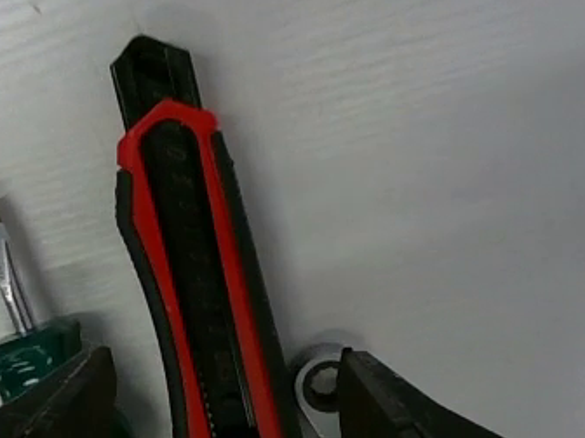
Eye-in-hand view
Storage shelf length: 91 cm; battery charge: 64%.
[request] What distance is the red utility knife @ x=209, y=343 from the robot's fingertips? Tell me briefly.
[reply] Roughly 1.1 in.
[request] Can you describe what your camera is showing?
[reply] A red and black utility knife lies on a pale surface, with a green-handled tool with a metal shaft to its left, a metal ring-shaped end to its lower right, and dark gripper fingers at the bottom edge.
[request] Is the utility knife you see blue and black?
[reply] No, the utility knife is red and black.
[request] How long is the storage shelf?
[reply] 91 cm
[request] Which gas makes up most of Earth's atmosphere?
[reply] Nitrogen
